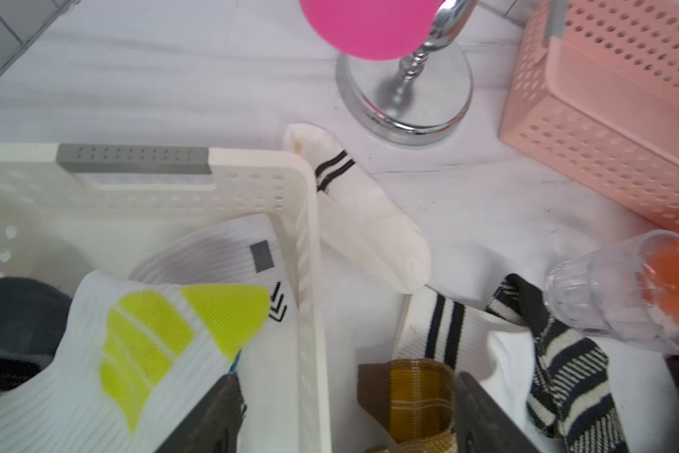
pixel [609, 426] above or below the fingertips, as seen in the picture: below
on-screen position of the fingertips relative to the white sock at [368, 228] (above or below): below
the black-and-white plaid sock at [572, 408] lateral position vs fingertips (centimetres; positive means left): -18.3
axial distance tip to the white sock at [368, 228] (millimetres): 171
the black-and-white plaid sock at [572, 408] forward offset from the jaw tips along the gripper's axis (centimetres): 8.8
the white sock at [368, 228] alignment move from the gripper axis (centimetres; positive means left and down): -2.9, 4.7
